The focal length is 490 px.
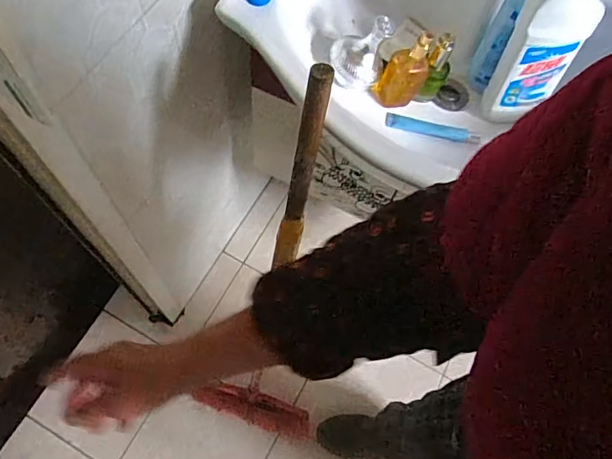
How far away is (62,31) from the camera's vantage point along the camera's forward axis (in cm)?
45.5

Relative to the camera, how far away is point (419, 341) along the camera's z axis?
1.391ft

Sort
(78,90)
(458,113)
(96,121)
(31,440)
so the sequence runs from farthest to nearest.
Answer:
(31,440) > (458,113) > (96,121) > (78,90)

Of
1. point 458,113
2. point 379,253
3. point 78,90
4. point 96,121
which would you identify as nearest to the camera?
point 379,253

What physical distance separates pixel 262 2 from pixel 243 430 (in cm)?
99.3

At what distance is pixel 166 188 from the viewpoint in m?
0.85

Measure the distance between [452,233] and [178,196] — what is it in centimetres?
65.3

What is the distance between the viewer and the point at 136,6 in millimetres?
532

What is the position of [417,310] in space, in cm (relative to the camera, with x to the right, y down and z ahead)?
(9.0, 6.6, 41.3)

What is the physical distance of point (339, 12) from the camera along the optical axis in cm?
75.6

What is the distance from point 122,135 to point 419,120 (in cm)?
41.2

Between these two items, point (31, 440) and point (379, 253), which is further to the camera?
point (31, 440)

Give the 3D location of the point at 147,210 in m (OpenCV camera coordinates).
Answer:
(-0.275, -0.033, 0.833)

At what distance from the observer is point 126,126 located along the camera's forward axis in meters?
0.64

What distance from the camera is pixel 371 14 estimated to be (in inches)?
30.43

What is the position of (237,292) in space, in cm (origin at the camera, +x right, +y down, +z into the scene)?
(-19.7, 17.6, 137.8)

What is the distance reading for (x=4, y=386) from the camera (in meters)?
1.28

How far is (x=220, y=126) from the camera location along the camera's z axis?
98.8cm

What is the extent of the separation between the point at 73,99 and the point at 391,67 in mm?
416

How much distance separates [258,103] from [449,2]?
33.1cm

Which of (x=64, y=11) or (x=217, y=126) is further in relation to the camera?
(x=217, y=126)

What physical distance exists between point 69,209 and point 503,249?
56.5 cm
